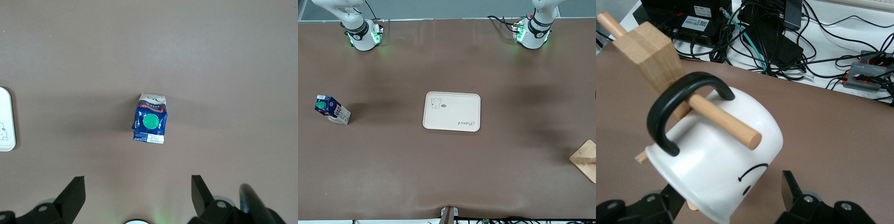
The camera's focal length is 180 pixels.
Lining my fingers up with the handle at pixel (x=658, y=116) takes a sideways move of 4 cm to the left.
Among the cup at pixel (x=713, y=173) and the peg at pixel (x=727, y=122), the end effector's fingertips are closer to the cup.
The handle at pixel (x=658, y=116) has a depth from the camera of 11 cm.
In image space, the end effector points at the handle at pixel (x=658, y=116) after moving up.
